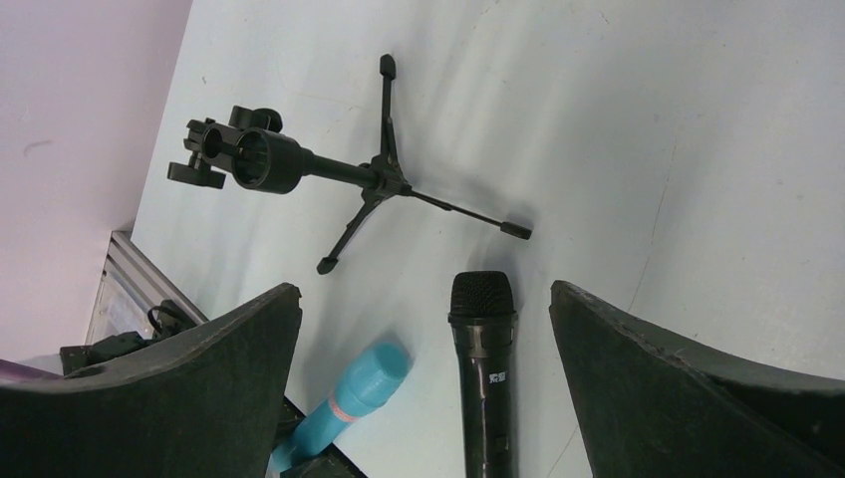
how far in front of the tool tip is the black microphone at (482, 314), along the approach
(in cm) Round it. Tell me briefly. Approximately 6 cm.
Which way to the black microphone at (482, 314) from the tool tip, left or right? Tell me briefly. Easy: right.
